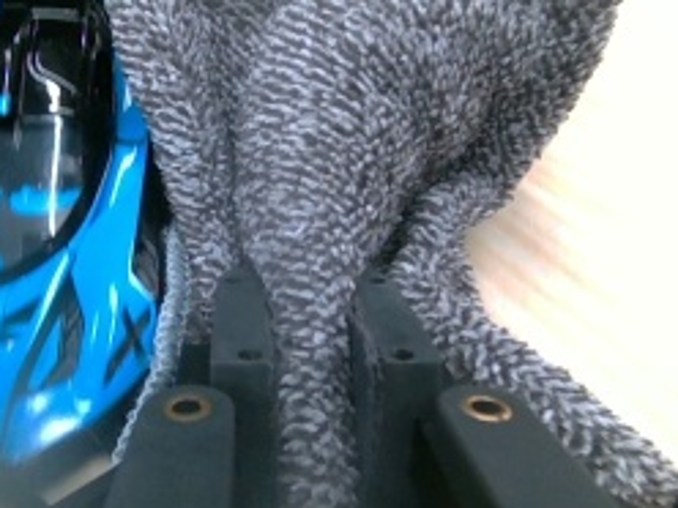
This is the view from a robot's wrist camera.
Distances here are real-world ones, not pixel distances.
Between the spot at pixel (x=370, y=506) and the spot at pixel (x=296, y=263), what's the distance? ~1.3 in
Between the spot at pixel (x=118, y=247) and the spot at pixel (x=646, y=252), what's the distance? ~4.6 in
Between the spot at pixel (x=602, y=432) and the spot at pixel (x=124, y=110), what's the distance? ~4.0 in
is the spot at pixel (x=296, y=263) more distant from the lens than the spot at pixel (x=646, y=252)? no
